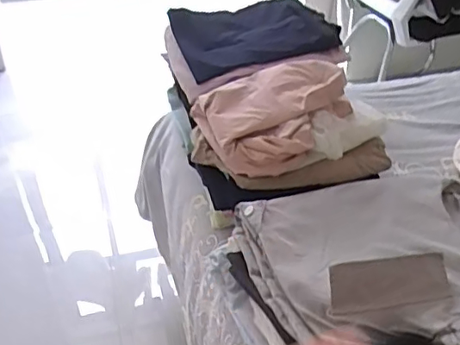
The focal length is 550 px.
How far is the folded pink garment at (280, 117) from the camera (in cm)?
83.7
